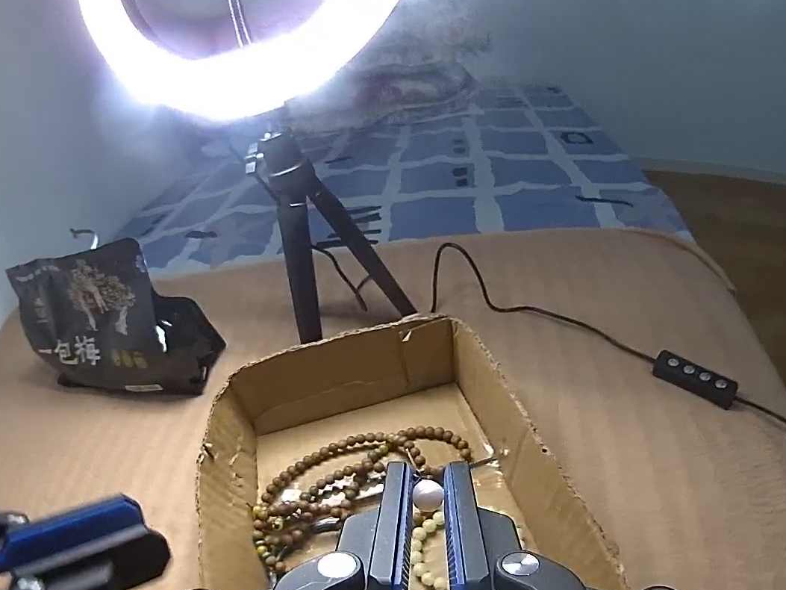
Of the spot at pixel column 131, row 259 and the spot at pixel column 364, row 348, the spot at pixel column 364, row 348 is lower.
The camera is 10 in above the bed.
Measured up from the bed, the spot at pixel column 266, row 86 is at 9 in.
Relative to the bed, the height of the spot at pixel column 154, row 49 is 11 in.
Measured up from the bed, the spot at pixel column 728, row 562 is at 0 in.
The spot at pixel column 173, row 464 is 0 in above the bed.
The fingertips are 5 in off the bed.
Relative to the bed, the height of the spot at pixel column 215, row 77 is 9 in.
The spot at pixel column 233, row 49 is 10 in above the bed.
